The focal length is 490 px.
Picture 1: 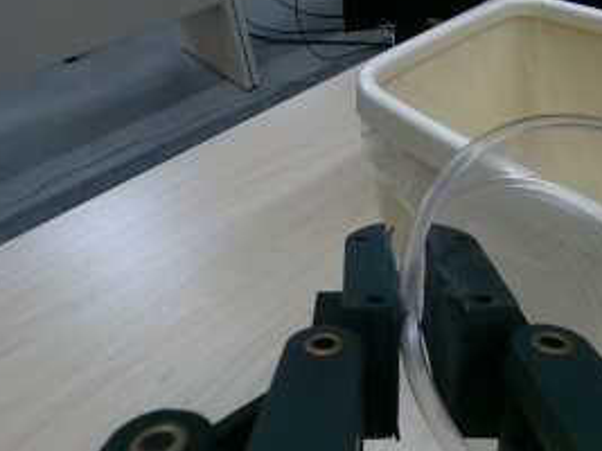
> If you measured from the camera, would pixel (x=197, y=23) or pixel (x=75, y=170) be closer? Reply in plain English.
Between pixel (x=197, y=23) and pixel (x=75, y=170), the one more in the foreground is pixel (x=75, y=170).
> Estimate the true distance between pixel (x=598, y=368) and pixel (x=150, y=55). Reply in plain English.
The distance separating pixel (x=598, y=368) and pixel (x=150, y=55) is roughly 241 cm.
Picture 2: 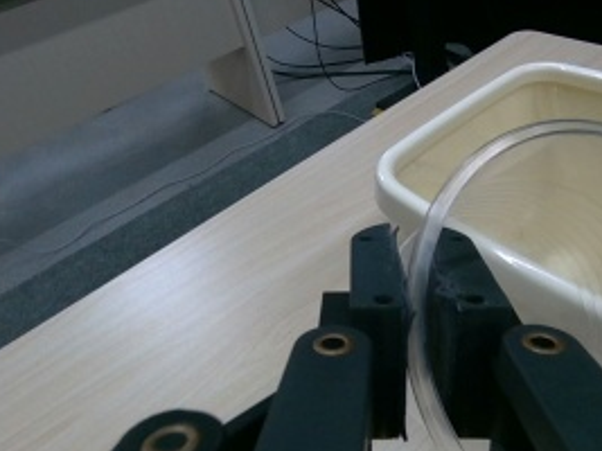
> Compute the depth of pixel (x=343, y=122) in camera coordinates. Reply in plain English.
Along the camera's viewing axis, pixel (x=343, y=122) is 184 cm out.
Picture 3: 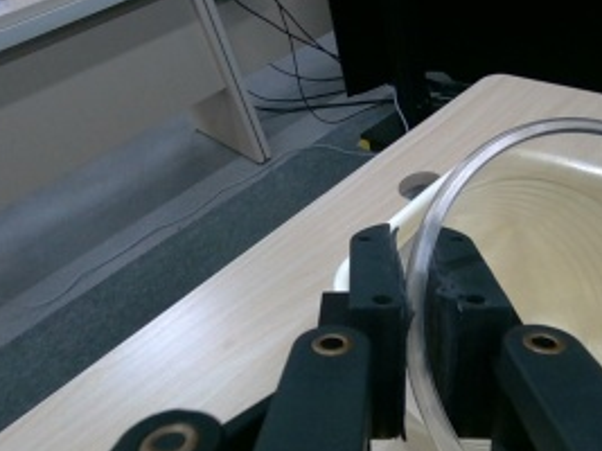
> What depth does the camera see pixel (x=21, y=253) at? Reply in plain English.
Along the camera's viewing axis, pixel (x=21, y=253) is 194 cm out.
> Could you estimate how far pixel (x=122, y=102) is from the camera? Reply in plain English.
The photo places pixel (x=122, y=102) at a depth of 158 cm.
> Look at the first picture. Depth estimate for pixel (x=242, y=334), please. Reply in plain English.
Seen from the camera, pixel (x=242, y=334) lies at a depth of 33 cm.
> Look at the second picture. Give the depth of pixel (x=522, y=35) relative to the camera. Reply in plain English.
The photo places pixel (x=522, y=35) at a depth of 63 cm.
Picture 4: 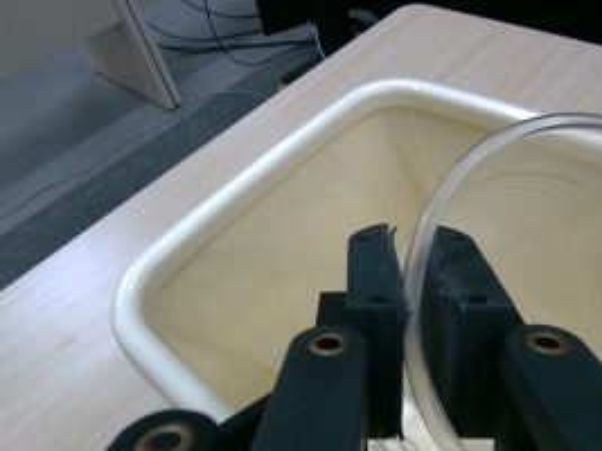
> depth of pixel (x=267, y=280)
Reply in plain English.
In this image, the depth of pixel (x=267, y=280) is roughly 21 cm.
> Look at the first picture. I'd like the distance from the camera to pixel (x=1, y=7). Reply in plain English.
From where the picture was taken, pixel (x=1, y=7) is about 138 cm away.
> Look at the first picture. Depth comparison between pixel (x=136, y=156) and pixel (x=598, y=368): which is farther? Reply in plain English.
Checking pixel (x=136, y=156) against pixel (x=598, y=368), the farther from the camera turns out to be pixel (x=136, y=156).
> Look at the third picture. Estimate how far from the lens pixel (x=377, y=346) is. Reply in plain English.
Pixel (x=377, y=346) lies at roughly 8 cm from the camera.
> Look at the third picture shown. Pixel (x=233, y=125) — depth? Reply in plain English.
Looking through the camera, pixel (x=233, y=125) is about 194 cm away.
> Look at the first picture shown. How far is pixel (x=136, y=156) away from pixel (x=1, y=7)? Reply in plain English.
The distance from pixel (x=136, y=156) to pixel (x=1, y=7) is 52 cm.
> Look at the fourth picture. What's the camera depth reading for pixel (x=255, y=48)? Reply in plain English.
The distance between the camera and pixel (x=255, y=48) comes out to 198 cm.
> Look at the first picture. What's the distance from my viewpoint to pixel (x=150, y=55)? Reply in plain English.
The camera sees pixel (x=150, y=55) at a depth of 224 cm.
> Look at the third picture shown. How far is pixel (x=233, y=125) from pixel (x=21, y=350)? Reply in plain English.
The distance separating pixel (x=233, y=125) and pixel (x=21, y=350) is roughly 101 cm.
